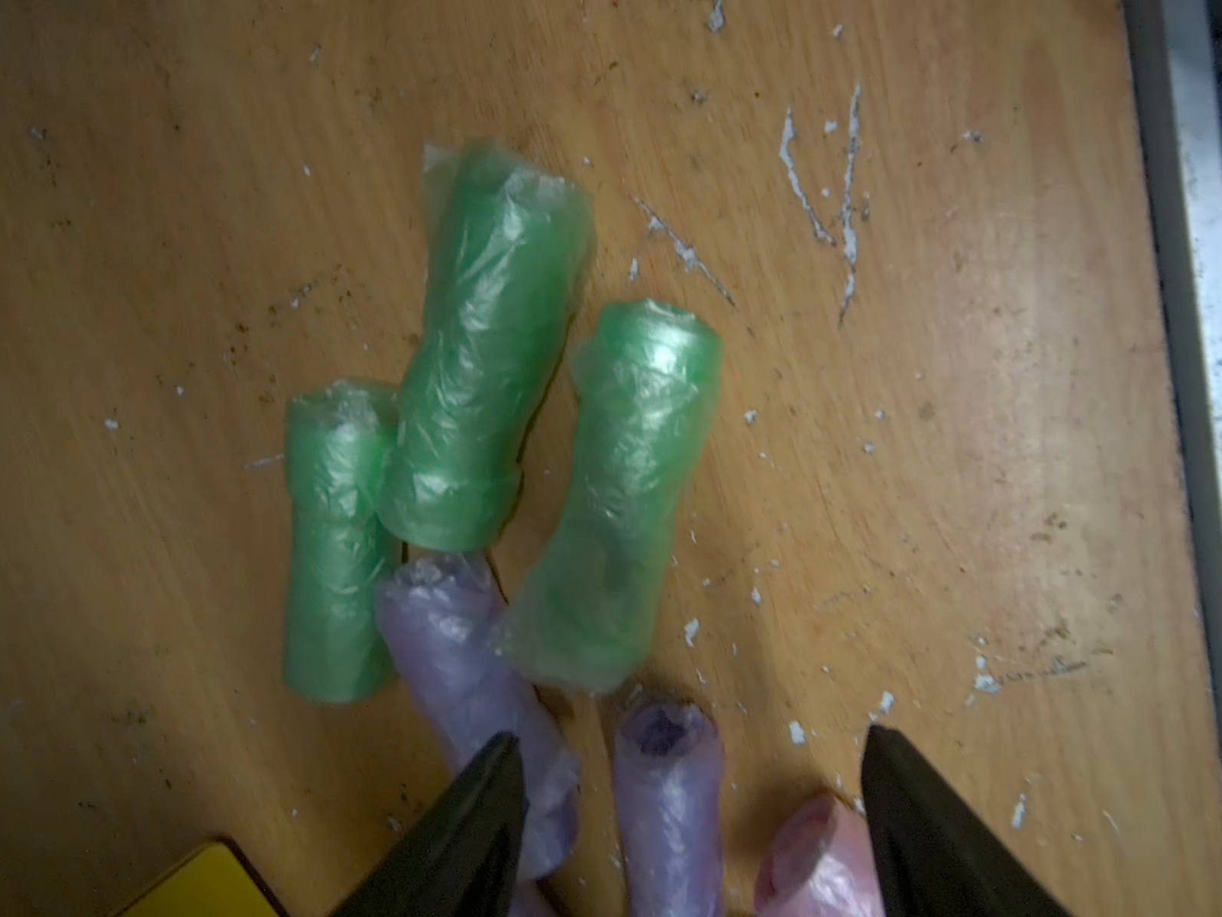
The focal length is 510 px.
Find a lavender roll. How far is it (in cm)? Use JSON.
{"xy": [441, 606], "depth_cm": 15.9}
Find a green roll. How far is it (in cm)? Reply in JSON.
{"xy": [512, 218], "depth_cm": 13.4}
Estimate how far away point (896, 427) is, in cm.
15.7
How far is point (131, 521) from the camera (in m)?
0.224
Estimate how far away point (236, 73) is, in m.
0.178
